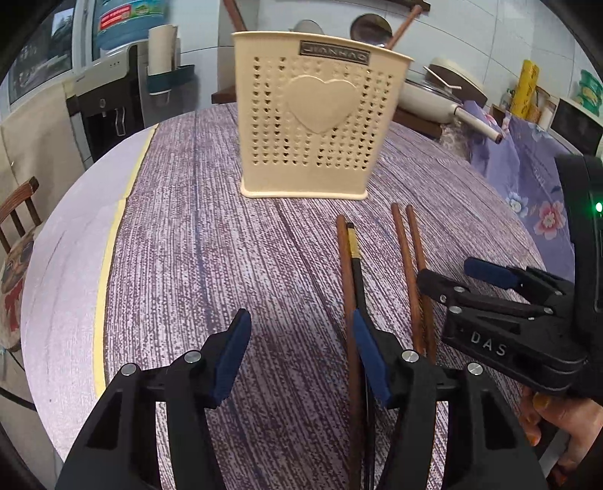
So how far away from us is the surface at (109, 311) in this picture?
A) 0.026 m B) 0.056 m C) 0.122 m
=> C
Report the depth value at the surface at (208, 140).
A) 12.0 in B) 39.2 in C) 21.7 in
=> A
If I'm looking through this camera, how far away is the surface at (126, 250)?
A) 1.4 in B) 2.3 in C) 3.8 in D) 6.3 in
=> D
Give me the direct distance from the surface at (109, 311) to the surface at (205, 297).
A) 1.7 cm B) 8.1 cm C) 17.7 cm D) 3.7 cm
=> B
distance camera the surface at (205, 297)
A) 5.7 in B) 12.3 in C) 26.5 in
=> A
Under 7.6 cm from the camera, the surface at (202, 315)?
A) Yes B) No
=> B
